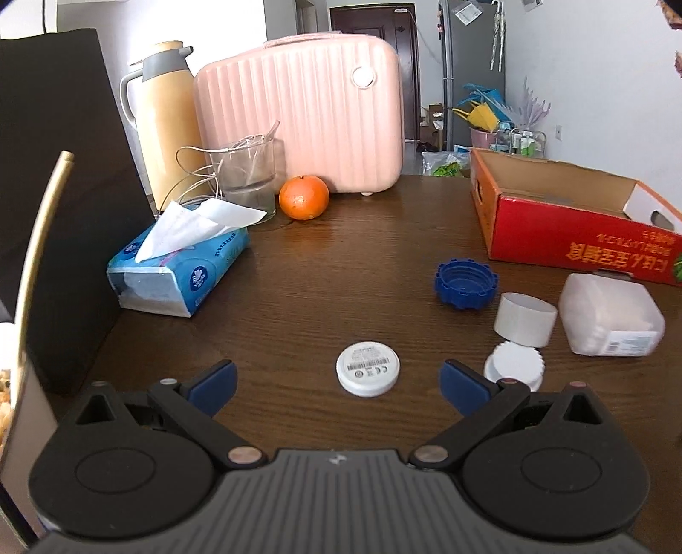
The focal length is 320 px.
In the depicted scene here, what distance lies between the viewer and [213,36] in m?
1.91

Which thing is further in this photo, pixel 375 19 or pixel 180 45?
pixel 375 19

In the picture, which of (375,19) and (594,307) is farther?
(375,19)

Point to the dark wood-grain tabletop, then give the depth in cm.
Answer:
[341,264], 30.8 cm

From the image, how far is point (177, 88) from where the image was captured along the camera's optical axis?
0.40 meters

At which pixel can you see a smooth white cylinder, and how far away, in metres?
(526,319), 0.180 metres

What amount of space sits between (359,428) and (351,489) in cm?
12.8

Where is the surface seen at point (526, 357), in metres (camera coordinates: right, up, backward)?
(0.119, -0.047, -0.175)

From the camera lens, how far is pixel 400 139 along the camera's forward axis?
390mm

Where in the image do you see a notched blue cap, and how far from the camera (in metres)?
(466, 284), 0.246 metres

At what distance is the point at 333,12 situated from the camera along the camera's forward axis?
3.21 metres

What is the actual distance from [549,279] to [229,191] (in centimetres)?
37.9

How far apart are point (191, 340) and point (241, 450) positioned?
0.20 meters

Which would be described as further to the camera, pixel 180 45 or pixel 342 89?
pixel 180 45

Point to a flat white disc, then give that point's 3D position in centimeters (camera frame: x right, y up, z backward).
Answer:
(369, 368), at (1.8, -5.2, -19.2)

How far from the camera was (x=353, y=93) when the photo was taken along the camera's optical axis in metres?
0.35

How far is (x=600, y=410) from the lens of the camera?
0.06m

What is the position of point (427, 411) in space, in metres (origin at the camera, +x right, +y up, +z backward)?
(0.052, -0.075, -0.173)

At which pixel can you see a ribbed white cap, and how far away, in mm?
(515, 366), 171 mm

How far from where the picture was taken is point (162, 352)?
226 mm

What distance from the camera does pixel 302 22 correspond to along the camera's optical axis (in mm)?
2751

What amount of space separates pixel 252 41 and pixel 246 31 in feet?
0.39

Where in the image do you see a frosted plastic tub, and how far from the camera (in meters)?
(609,318), 0.161 meters
